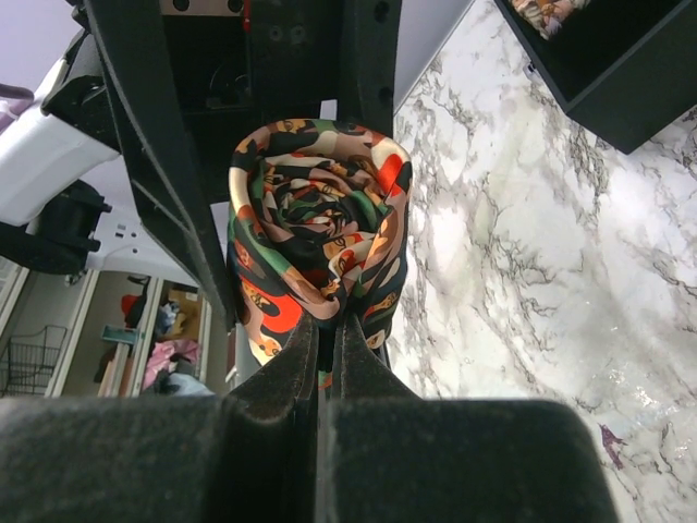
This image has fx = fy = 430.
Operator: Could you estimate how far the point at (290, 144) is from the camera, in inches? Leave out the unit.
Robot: 6.3
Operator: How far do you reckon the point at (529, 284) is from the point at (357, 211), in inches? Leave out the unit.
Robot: 10.4
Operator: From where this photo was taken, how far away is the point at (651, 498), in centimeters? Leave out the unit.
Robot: 25.3
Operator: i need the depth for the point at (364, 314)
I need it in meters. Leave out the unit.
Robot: 0.143
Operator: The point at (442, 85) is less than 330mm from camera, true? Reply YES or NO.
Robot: NO.
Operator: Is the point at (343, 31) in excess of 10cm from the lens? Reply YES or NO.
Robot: YES.
